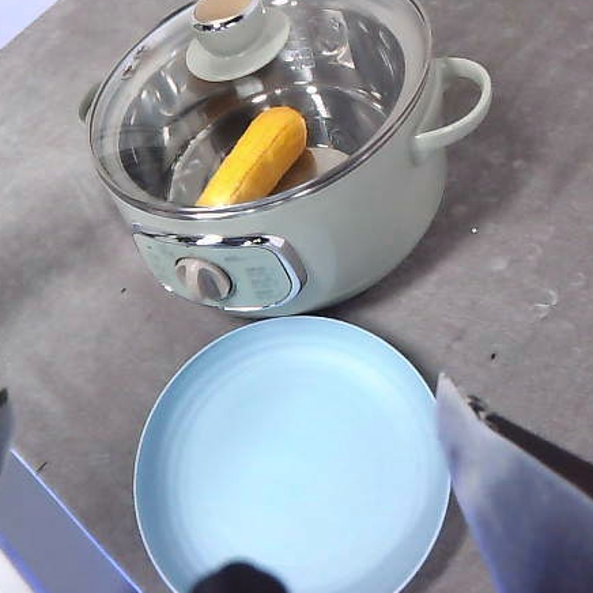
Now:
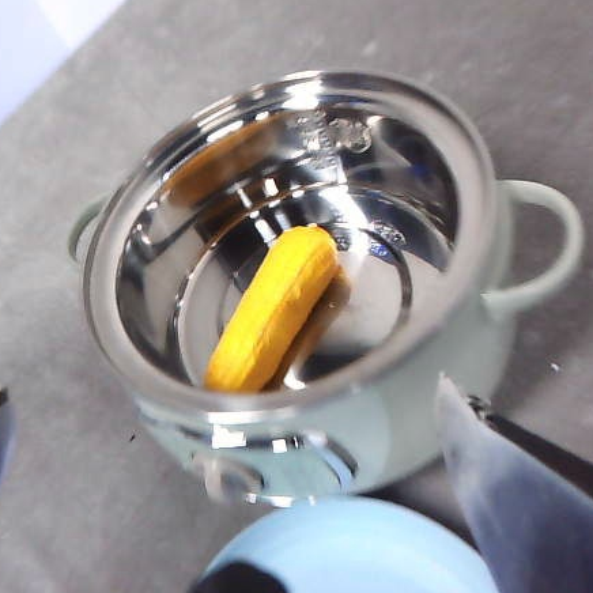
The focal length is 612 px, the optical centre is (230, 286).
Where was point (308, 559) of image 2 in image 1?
[264, 368]
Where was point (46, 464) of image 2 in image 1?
[47, 311]
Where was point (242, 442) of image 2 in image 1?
[219, 240]
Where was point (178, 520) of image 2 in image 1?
[160, 347]
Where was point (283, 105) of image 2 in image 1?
[270, 3]
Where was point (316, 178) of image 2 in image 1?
[295, 78]
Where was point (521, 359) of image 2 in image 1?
[449, 226]
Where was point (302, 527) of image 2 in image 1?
[261, 342]
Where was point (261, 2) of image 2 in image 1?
out of view
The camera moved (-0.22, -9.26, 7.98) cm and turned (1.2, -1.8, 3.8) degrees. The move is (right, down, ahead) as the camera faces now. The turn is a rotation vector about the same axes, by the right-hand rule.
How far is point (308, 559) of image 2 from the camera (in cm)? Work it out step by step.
Match in image 1: (264, 368)
Lens distortion: small
With the camera's turn undone = (264, 368) rotated by (-1.2, 1.8, -3.8) degrees = (289, 378)
Parallax in y = 378 - 559 = -181 px
Pixels from centre = 378 - 286 = 92 px
Depth = (focal length * move down - pixels from centre * move ahead) / parallax = (612 * (-9.26) - 92 * 7.98) / (-181) = (-5667.12 - 734.16) / (-181) = -6401.28 / (-181) = 35.4 cm
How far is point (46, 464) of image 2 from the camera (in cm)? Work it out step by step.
Match in image 1: (47, 311)
Lens distortion: small
With the camera's turn undone = (47, 311) rotated by (-1.2, 1.8, -3.8) degrees = (70, 335)
Parallax in y = 335 - 464 = -129 px
Pixels from centre = 335 - 286 = 49 px
Depth = (focal length * move down - pixels from centre * move ahead) / parallax = (612 * (-9.26) - 49 * 7.98) / (-129) = (-5667.12 - 391.02) / (-129) = -6058.14 / (-129) = 47.0 cm
